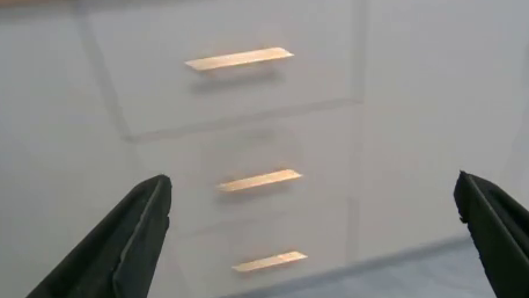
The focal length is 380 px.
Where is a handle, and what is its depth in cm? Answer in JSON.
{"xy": [274, 53], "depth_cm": 58.0}
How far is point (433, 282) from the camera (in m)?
1.00
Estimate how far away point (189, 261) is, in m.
0.81
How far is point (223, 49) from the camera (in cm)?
56.2
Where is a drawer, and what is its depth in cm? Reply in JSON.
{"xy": [162, 27], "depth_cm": 52.1}
